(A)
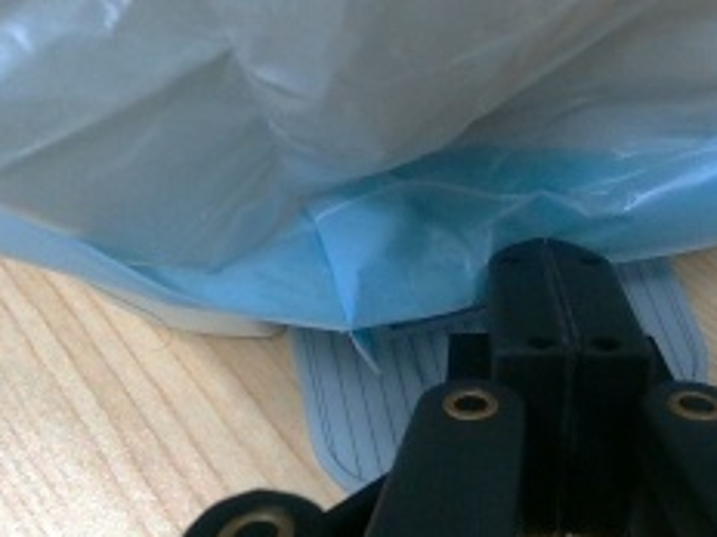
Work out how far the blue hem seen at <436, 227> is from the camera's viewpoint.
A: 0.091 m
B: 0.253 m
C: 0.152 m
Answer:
A
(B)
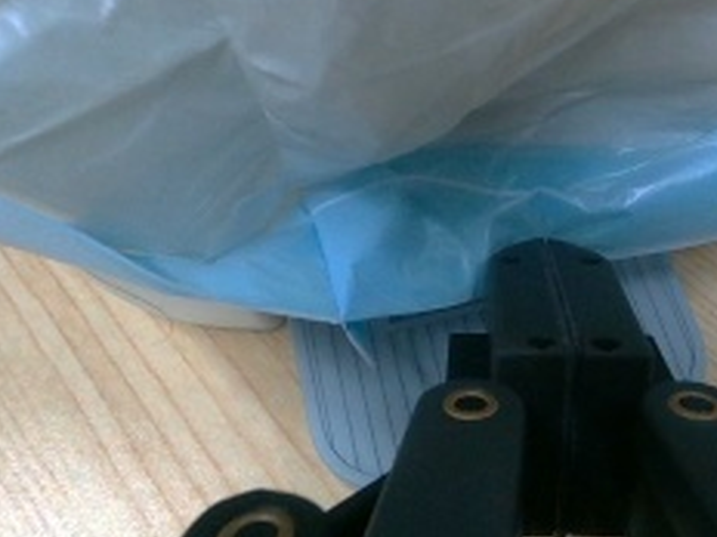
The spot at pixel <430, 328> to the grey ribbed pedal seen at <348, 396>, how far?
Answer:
0.022 m
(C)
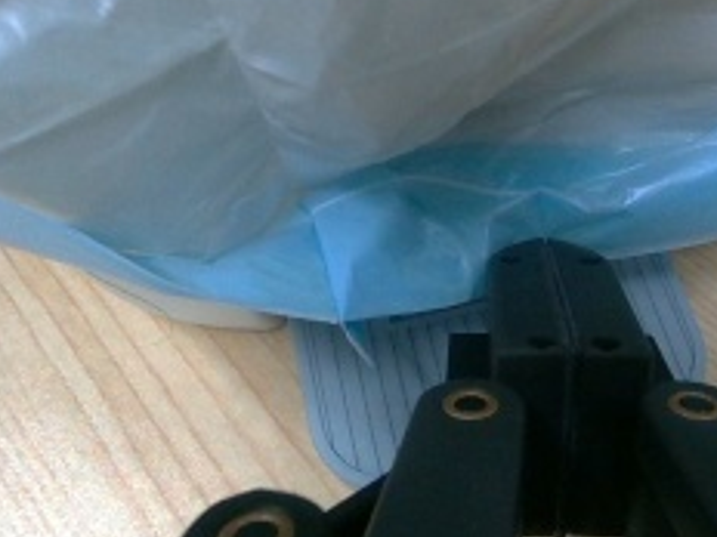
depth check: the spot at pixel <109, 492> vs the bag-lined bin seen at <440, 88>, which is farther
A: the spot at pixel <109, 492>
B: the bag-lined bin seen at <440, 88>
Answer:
A
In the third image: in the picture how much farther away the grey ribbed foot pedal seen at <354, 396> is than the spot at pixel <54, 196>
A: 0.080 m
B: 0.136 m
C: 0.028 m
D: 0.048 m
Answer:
C
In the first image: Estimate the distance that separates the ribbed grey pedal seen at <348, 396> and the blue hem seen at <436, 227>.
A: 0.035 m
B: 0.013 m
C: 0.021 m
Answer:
A
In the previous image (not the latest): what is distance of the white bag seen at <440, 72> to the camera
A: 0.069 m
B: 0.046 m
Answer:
A
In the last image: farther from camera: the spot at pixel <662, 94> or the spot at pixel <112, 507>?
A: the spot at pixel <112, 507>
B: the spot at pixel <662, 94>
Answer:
A
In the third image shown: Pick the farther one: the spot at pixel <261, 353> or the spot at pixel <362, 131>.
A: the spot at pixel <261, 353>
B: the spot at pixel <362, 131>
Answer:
A
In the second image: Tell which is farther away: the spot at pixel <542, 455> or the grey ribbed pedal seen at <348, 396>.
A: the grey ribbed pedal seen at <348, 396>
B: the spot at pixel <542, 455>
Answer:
A
